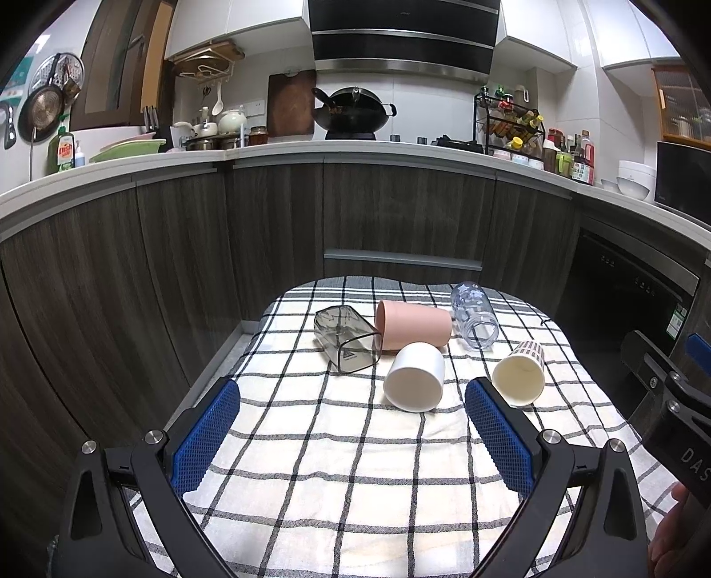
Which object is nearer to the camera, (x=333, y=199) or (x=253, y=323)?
(x=333, y=199)

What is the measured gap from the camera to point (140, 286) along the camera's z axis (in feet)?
1.760

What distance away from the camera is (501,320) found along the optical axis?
48.2 cm

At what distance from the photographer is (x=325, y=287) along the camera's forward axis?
588 mm

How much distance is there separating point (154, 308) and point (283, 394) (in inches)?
21.28

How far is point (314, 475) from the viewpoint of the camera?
22.1 centimetres

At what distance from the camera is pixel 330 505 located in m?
0.193

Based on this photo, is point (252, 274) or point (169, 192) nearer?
point (169, 192)

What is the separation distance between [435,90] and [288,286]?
1.238 meters

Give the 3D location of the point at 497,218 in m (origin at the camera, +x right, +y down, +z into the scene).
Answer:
(0.513, -0.295, 0.837)

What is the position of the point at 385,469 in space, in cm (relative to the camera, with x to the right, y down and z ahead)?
(3.2, 16.3, 22.9)

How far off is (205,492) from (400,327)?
1.020 feet

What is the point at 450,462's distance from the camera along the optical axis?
233 millimetres

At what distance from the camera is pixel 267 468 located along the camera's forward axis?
0.729 ft

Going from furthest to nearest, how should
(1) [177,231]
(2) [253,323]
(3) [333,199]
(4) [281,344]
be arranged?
(2) [253,323] > (3) [333,199] > (1) [177,231] > (4) [281,344]

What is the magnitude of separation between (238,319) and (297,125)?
1.035 m

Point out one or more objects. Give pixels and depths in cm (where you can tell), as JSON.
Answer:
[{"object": "clear plastic cup", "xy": [473, 318]}, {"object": "smoky grey square cup", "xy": [347, 340], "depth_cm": 36.4}, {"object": "pink cup", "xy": [413, 325], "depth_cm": 37.2}, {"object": "checked cloth", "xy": [338, 480], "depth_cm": 21.8}, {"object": "white cup", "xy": [416, 378], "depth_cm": 27.8}, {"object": "plaid paper cup", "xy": [520, 371], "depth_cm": 28.8}]

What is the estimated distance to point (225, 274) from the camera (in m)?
0.985
